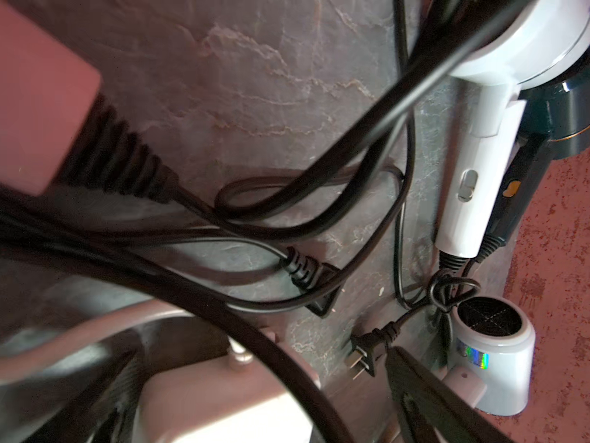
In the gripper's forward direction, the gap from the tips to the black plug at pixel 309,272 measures 39 mm.
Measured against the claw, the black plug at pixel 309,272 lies right.
